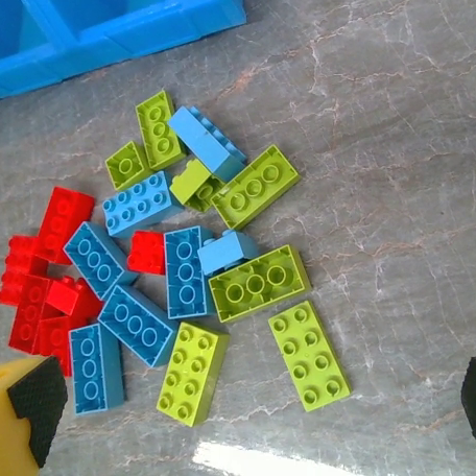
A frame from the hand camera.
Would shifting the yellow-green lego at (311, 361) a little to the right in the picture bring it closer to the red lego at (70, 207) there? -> no
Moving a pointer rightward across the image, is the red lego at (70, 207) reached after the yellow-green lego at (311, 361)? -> no
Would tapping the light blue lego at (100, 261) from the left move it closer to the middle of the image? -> yes
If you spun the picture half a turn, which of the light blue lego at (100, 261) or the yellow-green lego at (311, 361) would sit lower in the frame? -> the light blue lego
